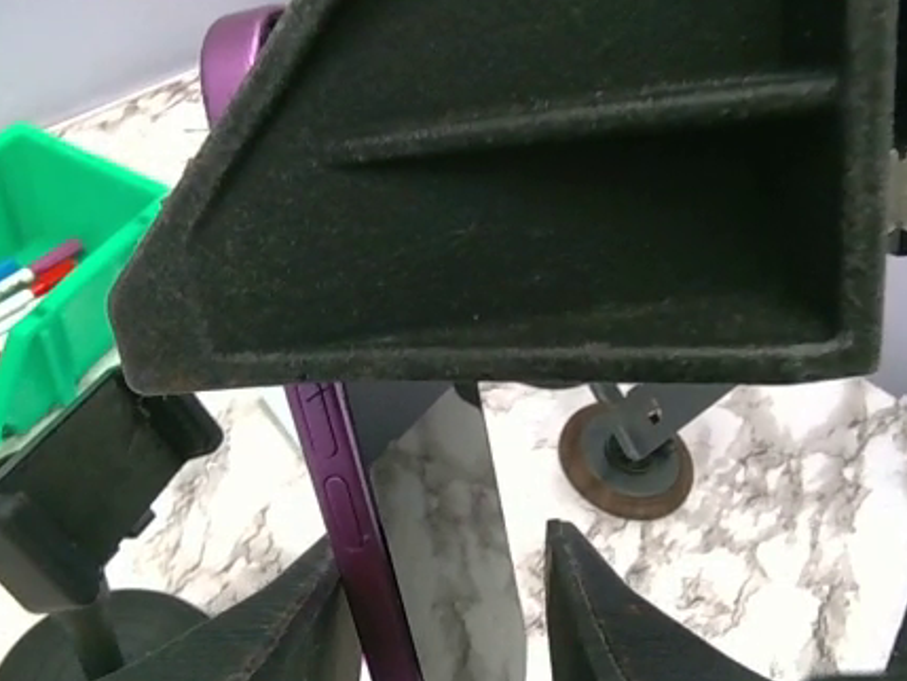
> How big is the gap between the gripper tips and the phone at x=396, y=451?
roughly 32 millimetres
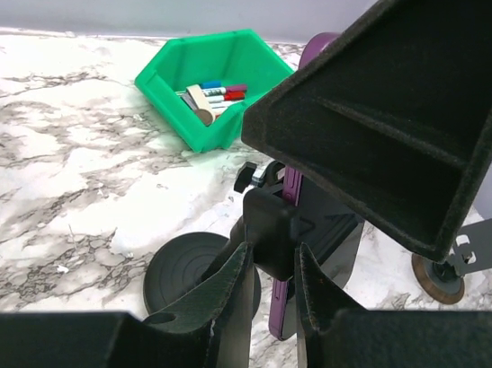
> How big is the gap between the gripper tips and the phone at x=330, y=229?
roughly 30 millimetres
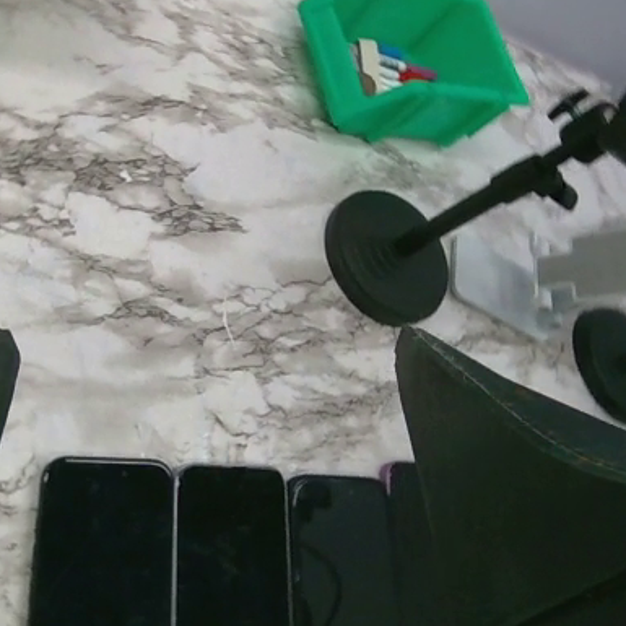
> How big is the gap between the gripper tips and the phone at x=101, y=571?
roughly 223 millimetres
